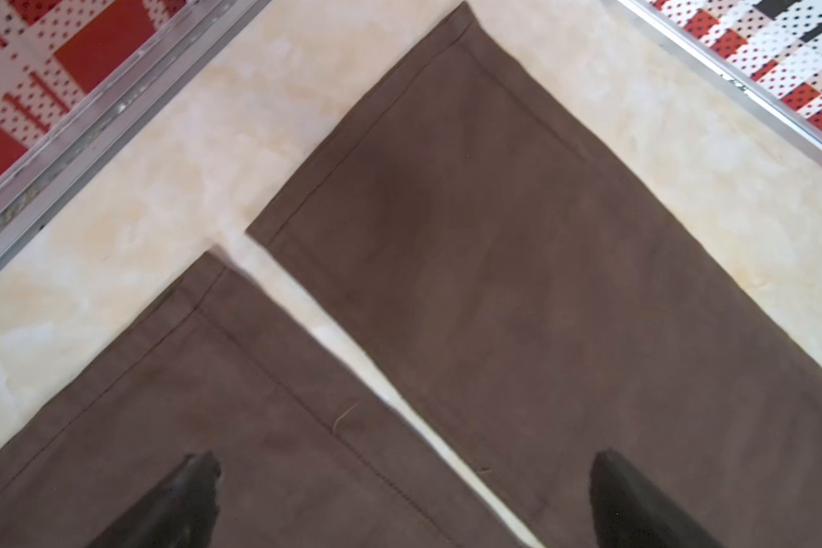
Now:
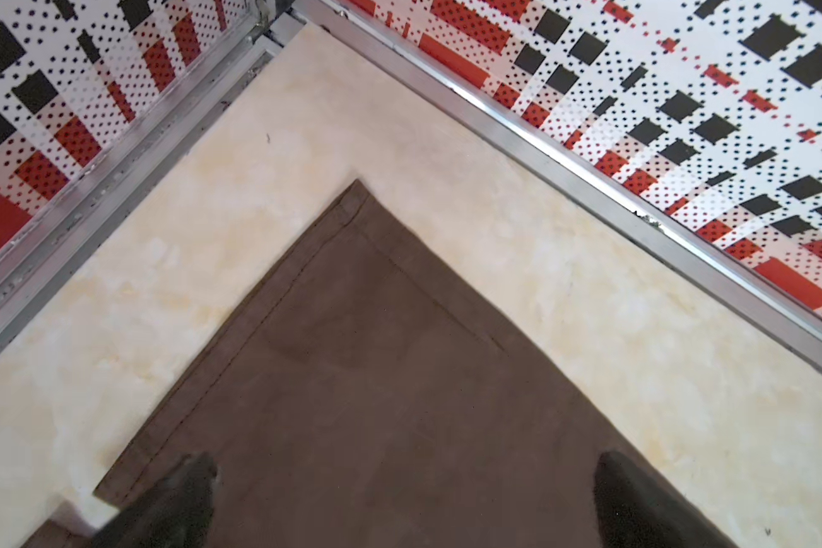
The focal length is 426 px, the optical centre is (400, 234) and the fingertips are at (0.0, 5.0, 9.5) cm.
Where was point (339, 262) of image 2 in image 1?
[448, 74]
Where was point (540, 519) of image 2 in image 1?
[636, 315]
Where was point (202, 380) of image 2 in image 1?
[328, 160]
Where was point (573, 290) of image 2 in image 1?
[666, 127]
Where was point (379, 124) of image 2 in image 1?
out of view
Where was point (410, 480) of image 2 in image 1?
[518, 265]
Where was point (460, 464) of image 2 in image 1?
[562, 259]
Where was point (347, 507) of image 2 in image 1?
[463, 278]
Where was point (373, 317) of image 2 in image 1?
[481, 125]
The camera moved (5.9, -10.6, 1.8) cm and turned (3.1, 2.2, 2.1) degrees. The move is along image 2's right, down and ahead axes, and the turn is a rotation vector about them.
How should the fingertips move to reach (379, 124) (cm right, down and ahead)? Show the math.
Same point in image 1: out of view, so can't triangulate
Estimated depth ≈ 33.0 cm
Right of the camera ≈ -1.7 cm
Down from the camera ≈ -8.1 cm
From the fingertips = (right, down, depth) - fingertips = (-1.7, -8.1, 33.0) - (0.0, 5.0, 9.5) = (-1.7, -13.1, 23.5) cm
Between the fingers? no
